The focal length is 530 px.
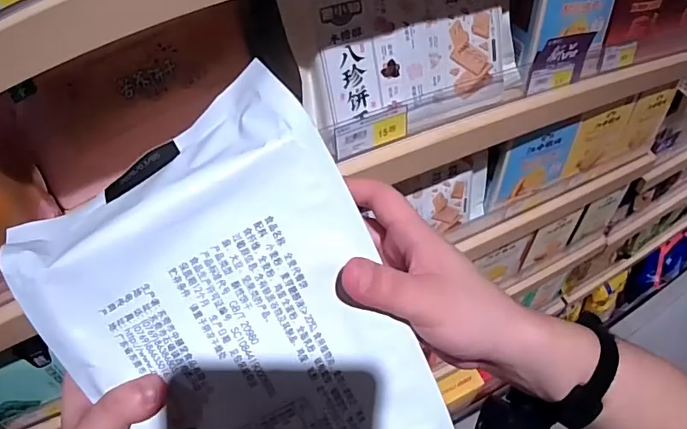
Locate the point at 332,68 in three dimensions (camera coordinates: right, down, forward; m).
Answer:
(-0.007, -0.131, 0.457)

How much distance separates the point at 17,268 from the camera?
230 millimetres

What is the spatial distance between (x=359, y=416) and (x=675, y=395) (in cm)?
23.8

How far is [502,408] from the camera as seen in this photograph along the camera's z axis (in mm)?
350

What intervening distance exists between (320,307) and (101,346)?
0.381 ft

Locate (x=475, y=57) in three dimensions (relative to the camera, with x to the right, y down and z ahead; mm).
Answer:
(140, -165, 518)

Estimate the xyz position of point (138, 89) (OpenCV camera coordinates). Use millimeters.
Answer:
(-184, -121, 450)

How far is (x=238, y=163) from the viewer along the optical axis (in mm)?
246

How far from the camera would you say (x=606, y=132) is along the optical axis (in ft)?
2.428

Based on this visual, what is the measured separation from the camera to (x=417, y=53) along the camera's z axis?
48.5cm

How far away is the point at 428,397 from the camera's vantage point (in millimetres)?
288

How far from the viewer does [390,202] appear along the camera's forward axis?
12.35 inches

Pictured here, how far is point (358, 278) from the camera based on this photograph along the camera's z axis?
9.71 inches

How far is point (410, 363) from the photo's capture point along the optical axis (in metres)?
0.284

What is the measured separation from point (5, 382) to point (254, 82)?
52.3 cm

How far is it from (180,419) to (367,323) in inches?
4.50
